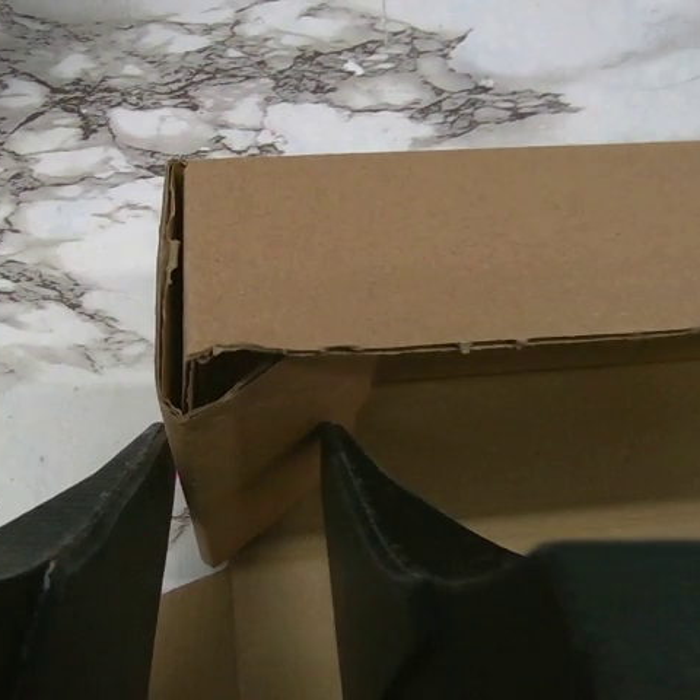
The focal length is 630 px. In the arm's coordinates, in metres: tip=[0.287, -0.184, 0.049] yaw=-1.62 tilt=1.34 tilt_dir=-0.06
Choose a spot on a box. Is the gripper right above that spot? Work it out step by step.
Box: at (505, 305)
Spot straight below the gripper: (246, 437)
Offset right in the image ≈ 0.040 m
Offset up in the image ≈ 0.001 m
Image right, in the arm's axes = (cos(yaw), sin(yaw)) = (cos(-1.62), sin(-1.62)) = (-0.049, -0.999)
Image up, in the arm's axes = (-sin(yaw), cos(yaw)) = (0.999, -0.049)
Move = offset right · image right + offset up · image up = 0.040 · (-0.049, -0.999) + 0.001 · (0.999, -0.049) = (-0.001, -0.040) m
Goal = tip + move = (0.287, -0.184) + (-0.001, -0.040) = (0.286, -0.224) m
Length of the move = √((-0.001)² + (-0.040)²) = 0.040 m
Lined up (within 0.02 m)? 0.040 ≥ 0.02, so no
